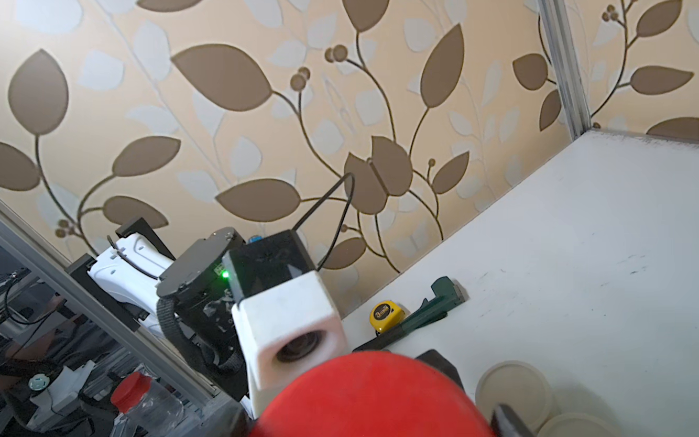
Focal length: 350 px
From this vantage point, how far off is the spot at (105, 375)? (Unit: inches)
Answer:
Maybe 47 in.
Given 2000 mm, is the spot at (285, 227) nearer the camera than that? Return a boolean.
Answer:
true
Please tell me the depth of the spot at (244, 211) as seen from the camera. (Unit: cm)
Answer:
I'd say 70 cm.
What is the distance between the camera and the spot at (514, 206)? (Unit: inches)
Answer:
About 28 in.
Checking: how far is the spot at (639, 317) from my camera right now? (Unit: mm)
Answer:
It's about 422 mm away.
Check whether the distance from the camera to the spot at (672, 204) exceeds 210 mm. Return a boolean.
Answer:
true
